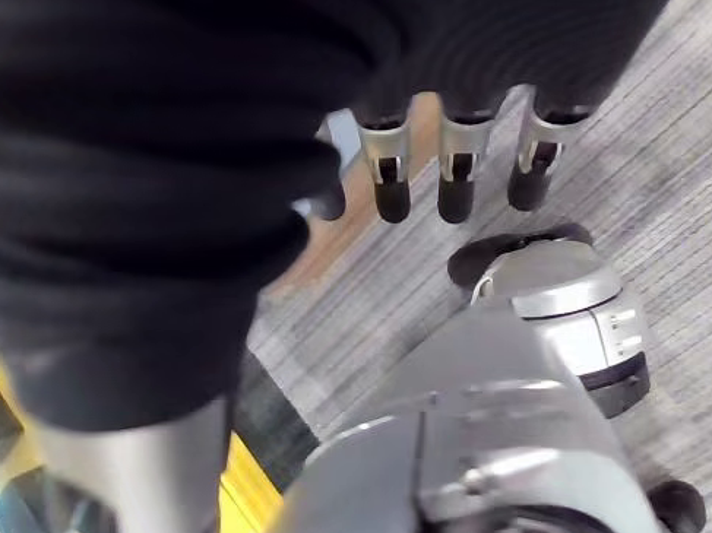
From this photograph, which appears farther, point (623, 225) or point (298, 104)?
point (623, 225)

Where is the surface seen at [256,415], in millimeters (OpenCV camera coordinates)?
(-170, 257, 806)

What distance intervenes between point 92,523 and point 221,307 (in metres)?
0.04

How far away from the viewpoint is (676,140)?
1.658 feet

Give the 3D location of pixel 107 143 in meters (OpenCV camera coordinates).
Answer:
(-0.025, -0.012, 0.048)

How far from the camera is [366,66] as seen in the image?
68 millimetres

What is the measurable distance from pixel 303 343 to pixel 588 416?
67.2cm

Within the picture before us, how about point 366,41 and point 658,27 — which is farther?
point 658,27

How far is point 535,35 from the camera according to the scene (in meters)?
0.08

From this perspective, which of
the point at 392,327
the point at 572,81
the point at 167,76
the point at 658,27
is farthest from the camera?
the point at 392,327

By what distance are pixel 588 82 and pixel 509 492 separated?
9.2 cm

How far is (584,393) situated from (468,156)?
86 mm

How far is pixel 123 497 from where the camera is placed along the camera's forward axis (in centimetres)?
6.6

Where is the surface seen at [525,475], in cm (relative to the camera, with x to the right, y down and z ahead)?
(3.8, 4.6, 10.1)

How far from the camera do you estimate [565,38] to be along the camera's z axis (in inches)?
3.26

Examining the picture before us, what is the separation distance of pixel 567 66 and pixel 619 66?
0.59 inches

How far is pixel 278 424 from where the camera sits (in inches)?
30.79

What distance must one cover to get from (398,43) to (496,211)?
0.56 metres

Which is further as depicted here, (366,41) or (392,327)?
(392,327)

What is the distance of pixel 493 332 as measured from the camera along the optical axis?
190mm

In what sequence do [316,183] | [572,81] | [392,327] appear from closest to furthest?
[316,183]
[572,81]
[392,327]

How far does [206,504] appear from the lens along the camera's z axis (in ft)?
0.25

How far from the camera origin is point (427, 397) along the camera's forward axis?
0.449 feet
